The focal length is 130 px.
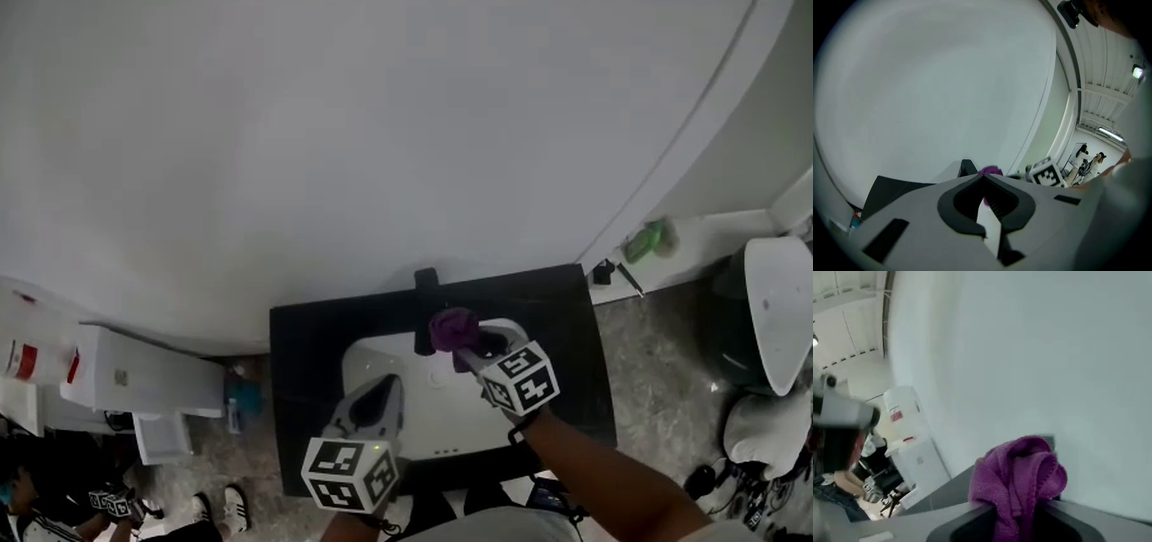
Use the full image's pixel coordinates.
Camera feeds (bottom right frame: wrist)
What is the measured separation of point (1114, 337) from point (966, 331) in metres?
0.348

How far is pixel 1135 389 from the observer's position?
0.324 ft

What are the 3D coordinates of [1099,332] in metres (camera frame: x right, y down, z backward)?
(0.148, -0.113, -0.126)

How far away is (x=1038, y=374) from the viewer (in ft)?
0.736

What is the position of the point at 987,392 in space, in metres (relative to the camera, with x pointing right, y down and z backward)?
(0.013, -0.038, -0.359)

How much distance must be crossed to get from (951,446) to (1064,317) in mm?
772

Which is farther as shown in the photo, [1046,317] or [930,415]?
[930,415]

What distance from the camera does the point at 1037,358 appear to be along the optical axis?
218 millimetres

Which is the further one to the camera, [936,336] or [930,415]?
[930,415]

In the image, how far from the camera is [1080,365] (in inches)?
6.27

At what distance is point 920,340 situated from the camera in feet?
2.359

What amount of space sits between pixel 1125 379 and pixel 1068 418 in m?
0.112

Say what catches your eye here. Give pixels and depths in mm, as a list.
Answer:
- purple cloth (1017, 472): 85 mm

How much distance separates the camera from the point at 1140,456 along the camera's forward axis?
0.092 metres

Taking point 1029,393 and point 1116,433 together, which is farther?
point 1029,393

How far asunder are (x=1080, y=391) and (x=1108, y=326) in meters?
0.104

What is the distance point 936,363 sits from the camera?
59.6 cm

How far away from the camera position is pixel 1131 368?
0.100 metres
